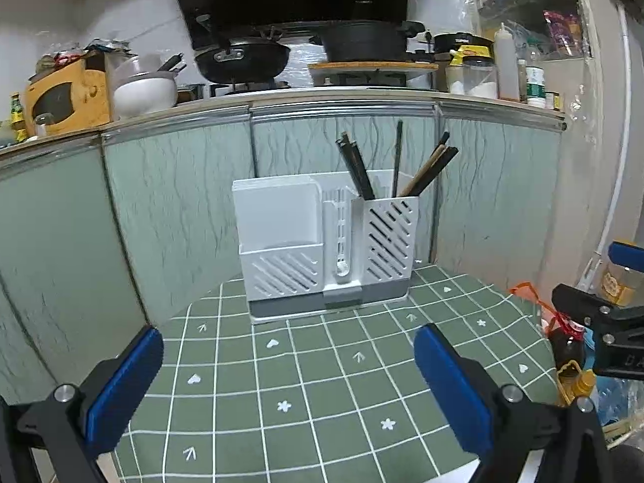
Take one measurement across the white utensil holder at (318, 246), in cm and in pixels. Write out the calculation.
True span ≈ 19.3 cm
Edge pixels: (323, 173), (337, 308)
Span in the image = √((337 − 323)² + (308 − 173)²) = 136 px
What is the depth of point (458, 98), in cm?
59.1
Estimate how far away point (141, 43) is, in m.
1.096
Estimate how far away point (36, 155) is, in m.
0.499
